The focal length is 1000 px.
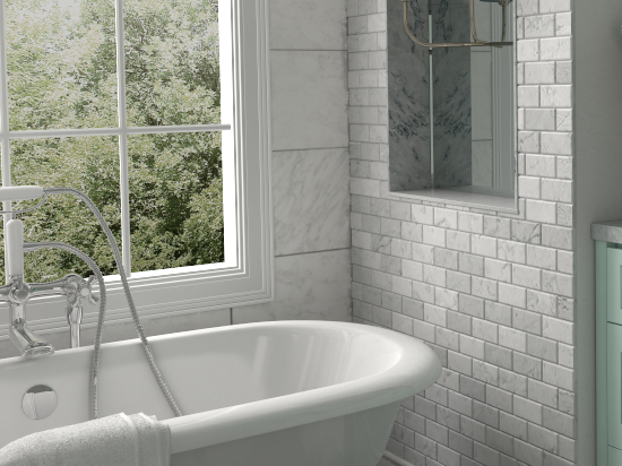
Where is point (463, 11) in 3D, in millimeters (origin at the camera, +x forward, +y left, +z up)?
(3396, -526, 764)

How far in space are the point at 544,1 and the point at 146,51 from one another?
20.6 ft

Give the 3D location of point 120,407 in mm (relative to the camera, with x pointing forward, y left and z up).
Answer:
(3149, 575, -525)

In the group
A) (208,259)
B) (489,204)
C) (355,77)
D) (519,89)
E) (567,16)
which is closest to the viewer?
(567,16)

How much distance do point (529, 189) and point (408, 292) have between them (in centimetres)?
76

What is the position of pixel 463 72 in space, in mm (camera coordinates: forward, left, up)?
(3429, -529, 555)

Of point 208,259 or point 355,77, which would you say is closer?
point 355,77

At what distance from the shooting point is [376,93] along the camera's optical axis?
3596mm

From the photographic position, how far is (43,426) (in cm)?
304

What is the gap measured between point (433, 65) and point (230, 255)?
1009mm

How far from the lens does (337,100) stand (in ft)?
12.3

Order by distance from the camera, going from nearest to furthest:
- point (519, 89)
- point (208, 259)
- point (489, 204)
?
1. point (519, 89)
2. point (489, 204)
3. point (208, 259)

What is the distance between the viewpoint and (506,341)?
3.08 meters

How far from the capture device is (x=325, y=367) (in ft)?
10.8

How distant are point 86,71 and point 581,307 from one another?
638 cm

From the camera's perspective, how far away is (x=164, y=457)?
2345 mm

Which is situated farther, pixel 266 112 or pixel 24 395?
pixel 266 112

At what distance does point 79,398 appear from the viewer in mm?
3095

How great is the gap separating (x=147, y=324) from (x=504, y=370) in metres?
1.22

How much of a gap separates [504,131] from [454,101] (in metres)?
0.30

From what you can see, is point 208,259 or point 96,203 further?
point 208,259

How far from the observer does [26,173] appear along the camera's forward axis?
27.2ft

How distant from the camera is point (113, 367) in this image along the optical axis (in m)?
3.15
